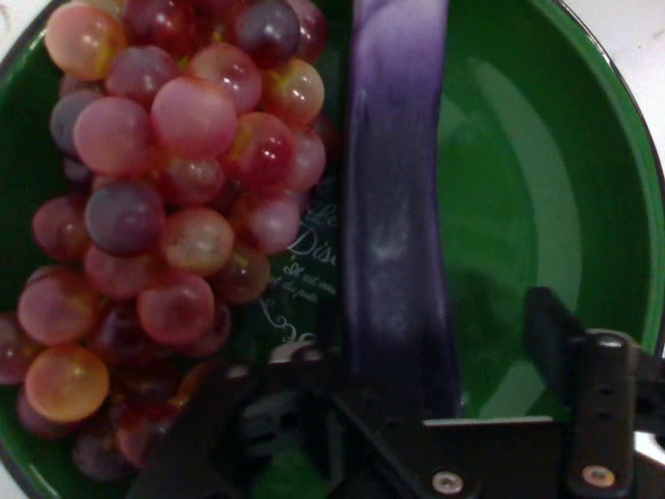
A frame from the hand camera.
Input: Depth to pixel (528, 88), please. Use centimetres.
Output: 22.3 centimeters
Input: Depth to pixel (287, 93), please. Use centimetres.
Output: 19.3 centimeters
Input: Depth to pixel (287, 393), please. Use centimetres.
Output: 13.8 centimeters
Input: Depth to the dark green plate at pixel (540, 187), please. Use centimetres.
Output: 22.7 centimeters
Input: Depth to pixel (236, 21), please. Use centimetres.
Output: 18.6 centimeters
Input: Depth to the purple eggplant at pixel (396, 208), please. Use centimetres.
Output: 19.2 centimeters
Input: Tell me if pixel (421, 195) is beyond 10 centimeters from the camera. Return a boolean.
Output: true
